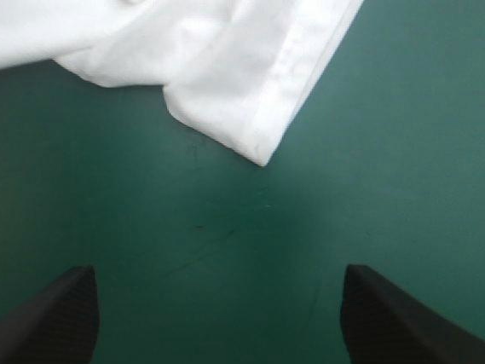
**Question:** In gripper coordinates, how is the white T-shirt at column 239, row 64 offset from the fingertips in inches?
**Answer:** right: 0.5, up: 2.1, forward: 5.6

